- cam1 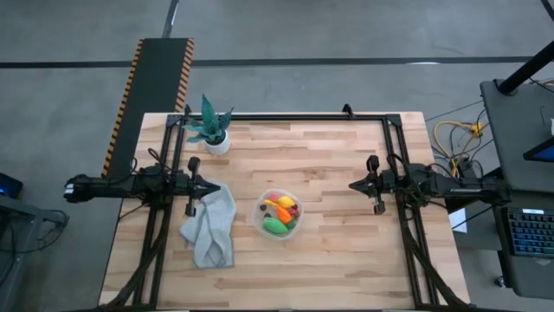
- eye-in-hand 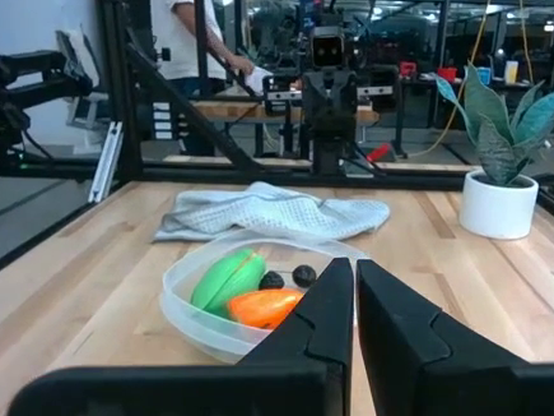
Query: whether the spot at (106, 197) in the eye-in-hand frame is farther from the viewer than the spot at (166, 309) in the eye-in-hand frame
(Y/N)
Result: Y
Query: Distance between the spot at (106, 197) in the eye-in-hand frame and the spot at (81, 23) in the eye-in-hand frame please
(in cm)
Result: 357.8 centimetres
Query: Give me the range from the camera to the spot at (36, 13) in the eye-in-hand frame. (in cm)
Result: 360.6 centimetres
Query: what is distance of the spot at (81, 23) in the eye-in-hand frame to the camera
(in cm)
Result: 365.2 centimetres
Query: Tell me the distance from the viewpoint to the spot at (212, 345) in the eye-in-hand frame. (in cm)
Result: 31.3 centimetres
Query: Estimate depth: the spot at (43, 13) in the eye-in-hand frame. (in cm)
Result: 361.1 centimetres
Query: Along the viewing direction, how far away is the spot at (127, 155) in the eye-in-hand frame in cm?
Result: 78.3 centimetres
